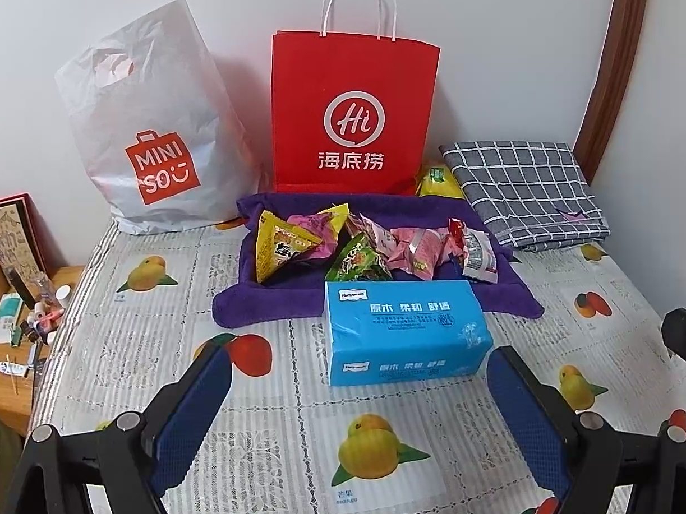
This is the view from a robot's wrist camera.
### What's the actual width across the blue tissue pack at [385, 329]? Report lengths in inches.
3.9 in.

